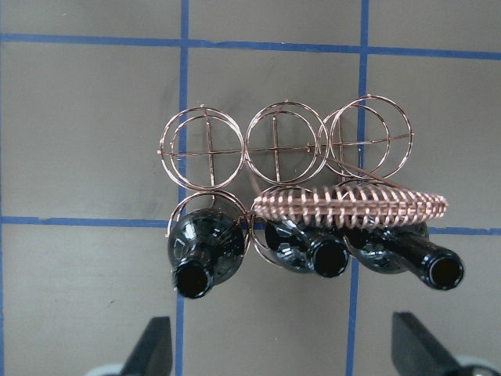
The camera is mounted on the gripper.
1. Gripper needs to face the wine bottle at x=303, y=248. What's the shift across and up/down? Give it in cm.
Right: 2.7 cm, up: 0.1 cm
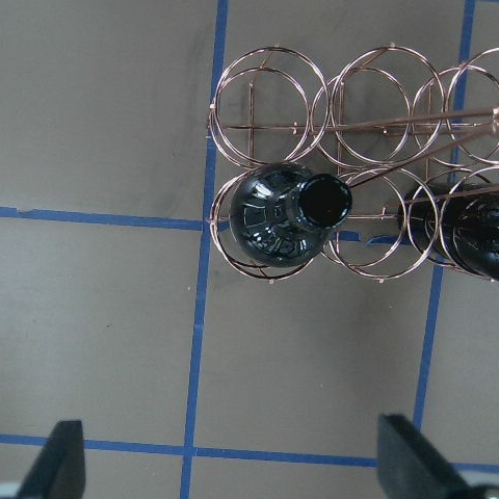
2. Gripper needs to face the wine bottle at x=287, y=208. What's the shift across and up/down? Give it in cm.
Right: 3.8 cm, up: 7.2 cm
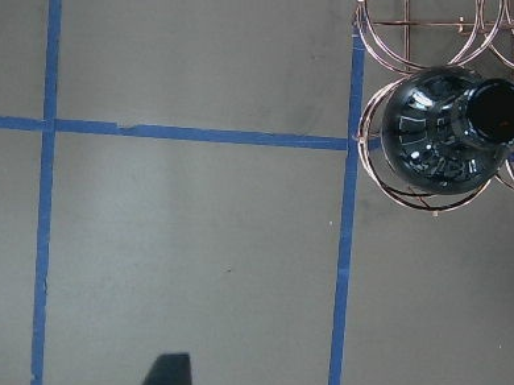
3. Gripper needs to face the wine bottle at x=452, y=123. What's the shift across and up/down? Give it in cm.
Right: 4.1 cm, up: 5.5 cm
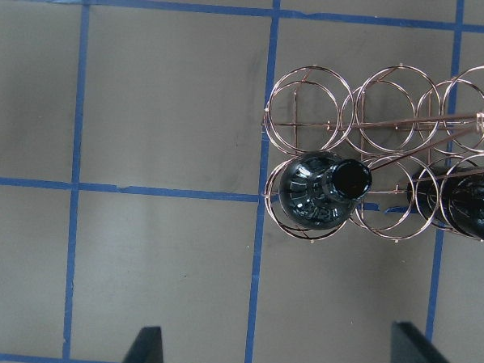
4. Gripper needs to face the wine bottle at x=329, y=187. What's the shift across and up/down? Give it in cm.
Right: 4.1 cm, up: 5.5 cm
